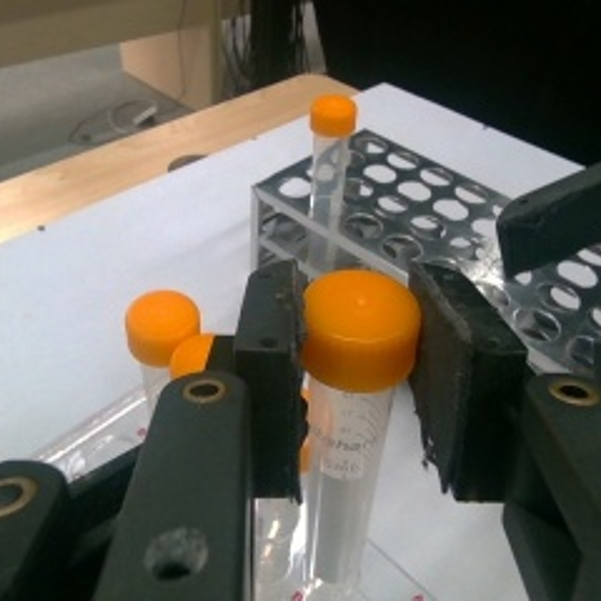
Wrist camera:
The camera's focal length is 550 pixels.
the orange cap seen at x=164, y=311 physical width ... 2 cm.
larger camera distance the orange cap seen at x=164, y=311 or the orange-capped tube seen at x=361, y=309 ... The orange cap.
